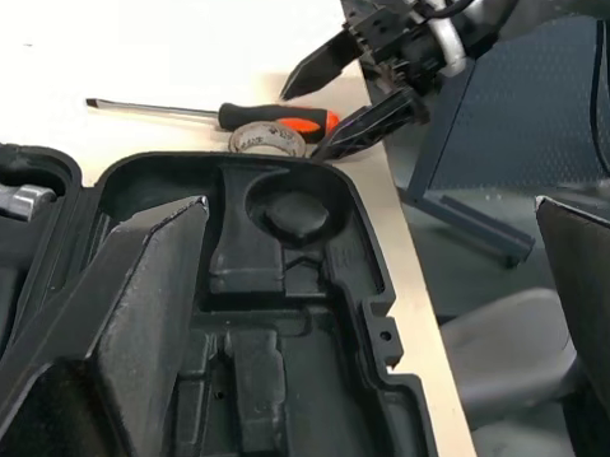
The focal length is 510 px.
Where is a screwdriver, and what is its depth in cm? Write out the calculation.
Position in the image: (311, 122)
Edges: (87, 100), (334, 128)
Size in pixels = √((334 - 87)² + (128 - 100)²) = 249 px
True size ≈ 17.9 cm
Depth = focal length · true size / size in pixels = 510 · 17.9 / 249 = 36.7 cm
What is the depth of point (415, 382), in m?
0.203
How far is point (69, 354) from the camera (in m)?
0.057
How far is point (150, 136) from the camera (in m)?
0.343
